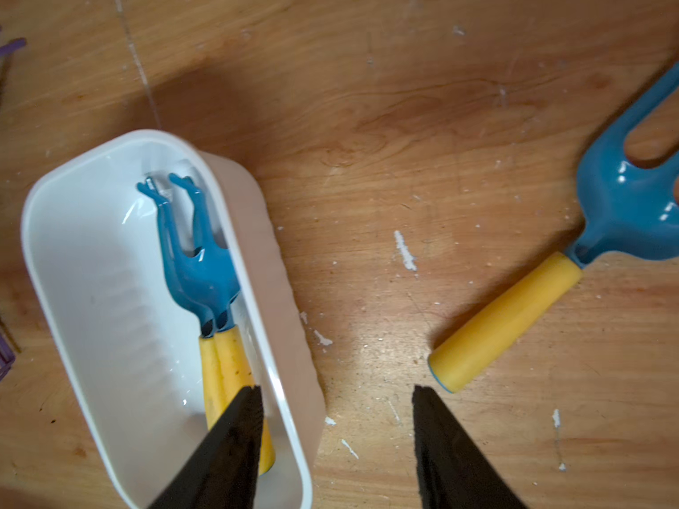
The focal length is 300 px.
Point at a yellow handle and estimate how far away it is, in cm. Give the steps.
Location: (508, 317)
Edge pixels: (436, 379), (572, 262)
Span in the image = √((572 - 436)² + (379 - 262)²) = 179 px
True span ≈ 10.0 cm
Distance from the camera = focal length × true span / span in the image = 300 × 10.0 / 179 = 16.8 cm
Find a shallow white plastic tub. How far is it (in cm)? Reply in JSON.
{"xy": [125, 335], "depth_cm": 24.5}
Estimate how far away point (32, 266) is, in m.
0.204
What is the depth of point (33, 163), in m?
0.277
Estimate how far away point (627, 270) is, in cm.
17.1
